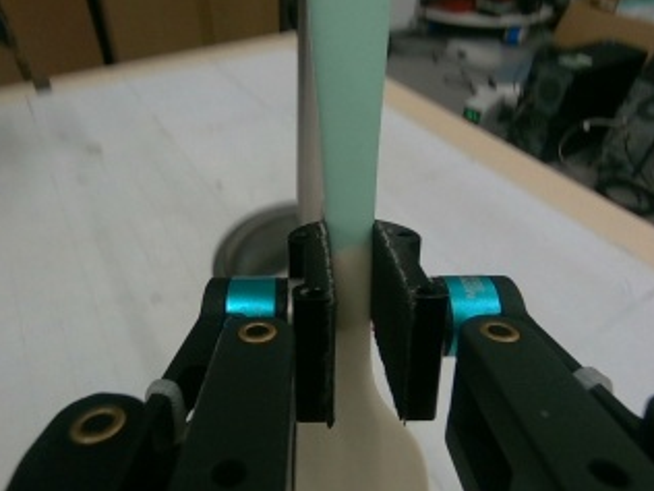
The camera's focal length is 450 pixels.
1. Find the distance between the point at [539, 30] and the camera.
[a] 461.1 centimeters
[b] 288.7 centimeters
b
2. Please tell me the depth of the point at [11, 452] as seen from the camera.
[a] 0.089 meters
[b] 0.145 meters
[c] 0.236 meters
c
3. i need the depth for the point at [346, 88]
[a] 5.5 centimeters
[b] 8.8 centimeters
b
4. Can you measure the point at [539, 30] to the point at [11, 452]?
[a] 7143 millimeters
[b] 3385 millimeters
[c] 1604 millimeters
b
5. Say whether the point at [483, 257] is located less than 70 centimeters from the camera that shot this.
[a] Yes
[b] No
a
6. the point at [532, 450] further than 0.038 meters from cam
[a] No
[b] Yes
b
